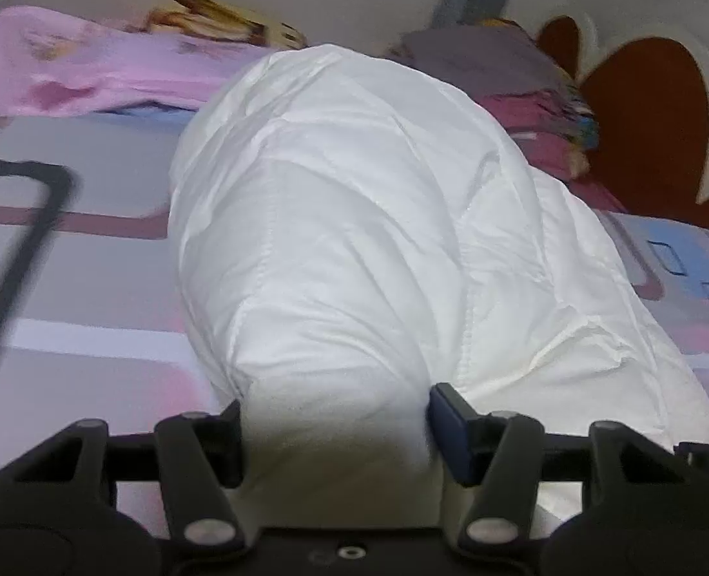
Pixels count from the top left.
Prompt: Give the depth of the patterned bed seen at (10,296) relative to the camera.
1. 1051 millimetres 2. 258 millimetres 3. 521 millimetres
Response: 2

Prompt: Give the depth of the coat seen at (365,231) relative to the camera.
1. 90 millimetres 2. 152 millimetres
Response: 2

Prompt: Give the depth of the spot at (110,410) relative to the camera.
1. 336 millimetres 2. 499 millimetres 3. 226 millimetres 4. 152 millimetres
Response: 3

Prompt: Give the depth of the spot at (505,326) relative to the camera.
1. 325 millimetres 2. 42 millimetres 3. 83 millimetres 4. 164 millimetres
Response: 4

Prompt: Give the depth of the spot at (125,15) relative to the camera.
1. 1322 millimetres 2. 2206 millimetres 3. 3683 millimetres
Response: 1

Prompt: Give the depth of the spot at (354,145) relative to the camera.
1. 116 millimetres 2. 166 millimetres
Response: 2

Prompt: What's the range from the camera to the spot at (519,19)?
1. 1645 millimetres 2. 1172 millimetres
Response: 1

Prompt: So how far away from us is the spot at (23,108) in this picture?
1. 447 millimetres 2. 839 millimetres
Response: 1

